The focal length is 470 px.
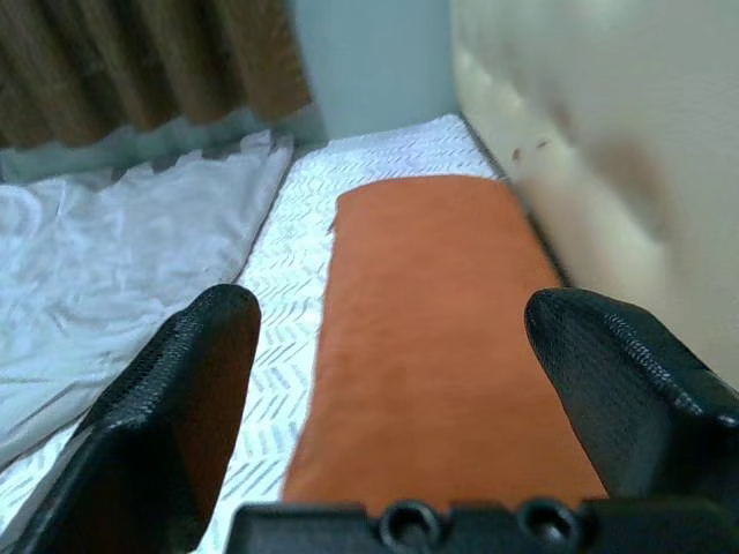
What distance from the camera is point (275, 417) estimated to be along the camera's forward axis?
426 millimetres

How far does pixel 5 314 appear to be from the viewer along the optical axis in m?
0.681

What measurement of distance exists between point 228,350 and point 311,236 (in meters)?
0.643

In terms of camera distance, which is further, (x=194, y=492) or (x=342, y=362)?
(x=342, y=362)

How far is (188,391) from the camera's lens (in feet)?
0.213

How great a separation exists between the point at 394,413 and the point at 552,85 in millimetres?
313

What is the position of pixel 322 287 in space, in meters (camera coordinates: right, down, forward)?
(-0.059, 0.020, 0.590)

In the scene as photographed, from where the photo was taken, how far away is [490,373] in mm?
295

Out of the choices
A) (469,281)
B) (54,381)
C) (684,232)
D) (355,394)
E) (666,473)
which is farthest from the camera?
(54,381)

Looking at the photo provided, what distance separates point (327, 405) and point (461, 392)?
0.088 m

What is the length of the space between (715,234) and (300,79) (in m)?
0.889

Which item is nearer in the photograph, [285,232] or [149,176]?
[285,232]

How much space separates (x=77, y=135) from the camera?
3.103 ft

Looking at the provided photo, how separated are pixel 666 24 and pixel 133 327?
0.577m

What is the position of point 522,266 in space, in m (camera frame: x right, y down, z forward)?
(0.129, -0.005, 0.394)

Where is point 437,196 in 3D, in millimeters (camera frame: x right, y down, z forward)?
(74, -83, 513)

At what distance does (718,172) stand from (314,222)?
59.6cm

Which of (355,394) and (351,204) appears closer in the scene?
(355,394)

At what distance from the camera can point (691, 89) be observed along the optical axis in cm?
21.9

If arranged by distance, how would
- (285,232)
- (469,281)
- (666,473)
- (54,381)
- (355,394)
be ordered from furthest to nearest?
(285,232)
(54,381)
(469,281)
(355,394)
(666,473)

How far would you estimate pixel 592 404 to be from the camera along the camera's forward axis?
3.12 inches

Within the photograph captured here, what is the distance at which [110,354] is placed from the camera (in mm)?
520

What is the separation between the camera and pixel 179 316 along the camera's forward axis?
3.16 inches
